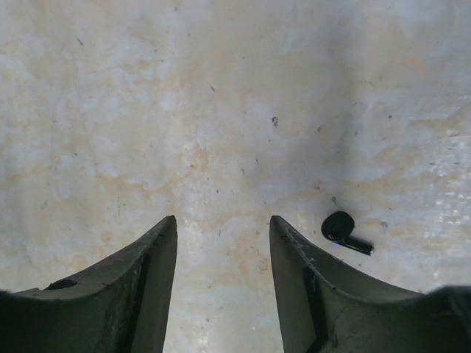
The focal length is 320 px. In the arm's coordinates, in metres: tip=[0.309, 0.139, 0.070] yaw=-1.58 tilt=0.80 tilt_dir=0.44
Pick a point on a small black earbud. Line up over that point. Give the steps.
Small black earbud: pixel (338, 223)
Spot straight below the gripper: (261, 198)
Gap right in the image ≈ 0.047 m
Gap up in the image ≈ -0.011 m
Image right, in the arm's axes = (cos(yaw), sin(yaw)) = (cos(-1.58), sin(-1.58)) = (-0.009, -1.000)
Image up, in the arm's axes = (-sin(yaw), cos(yaw)) = (1.000, -0.009)
Move = gap right × image right + gap up × image up = 0.047 × (-0.009, -1.000) + (-0.011) × (1.000, -0.009) = (-0.011, -0.047) m
Target = tip + move = (0.309, 0.139) + (-0.011, -0.047) = (0.298, 0.092) m
Length of the move = √((-0.011)² + (-0.047)²) = 0.048 m
Lined up to begin with (within 0.02 m)? 0.048 ≥ 0.02, so no
